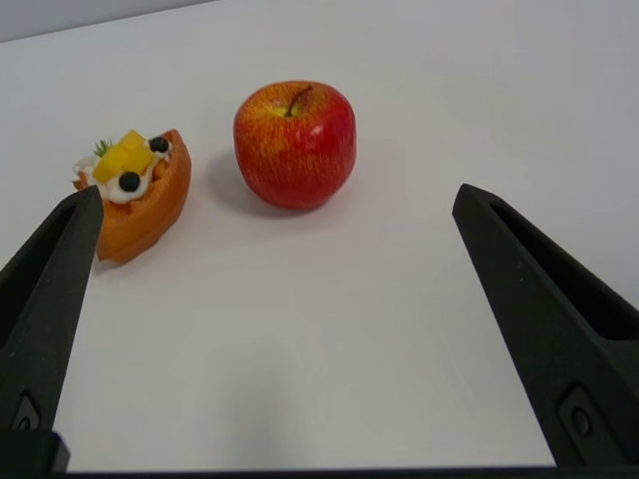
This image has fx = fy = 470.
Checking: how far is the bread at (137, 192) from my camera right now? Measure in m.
0.290 meters.
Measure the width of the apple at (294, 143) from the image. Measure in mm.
Around 74 millimeters across.
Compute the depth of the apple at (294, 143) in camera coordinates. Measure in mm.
272 millimeters from the camera.
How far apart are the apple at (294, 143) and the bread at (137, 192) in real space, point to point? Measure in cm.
Around 10.0 centimeters.
